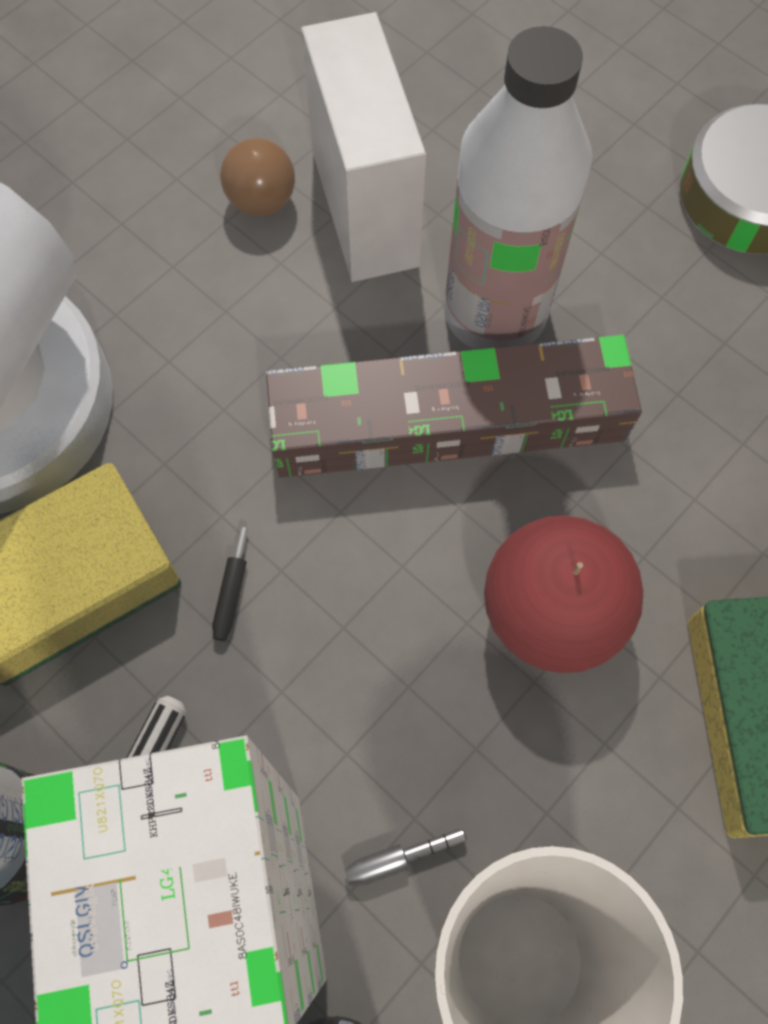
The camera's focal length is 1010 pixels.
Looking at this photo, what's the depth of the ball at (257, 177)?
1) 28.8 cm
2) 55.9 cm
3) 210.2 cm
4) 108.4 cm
2)
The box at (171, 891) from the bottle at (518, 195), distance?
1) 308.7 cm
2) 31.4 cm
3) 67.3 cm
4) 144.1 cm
2)
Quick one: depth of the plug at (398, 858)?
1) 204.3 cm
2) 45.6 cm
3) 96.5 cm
2)
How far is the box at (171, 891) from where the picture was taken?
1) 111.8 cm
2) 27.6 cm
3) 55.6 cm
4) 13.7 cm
2)
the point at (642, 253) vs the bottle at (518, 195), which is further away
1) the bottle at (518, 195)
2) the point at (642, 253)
2)
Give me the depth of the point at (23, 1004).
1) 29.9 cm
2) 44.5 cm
2)
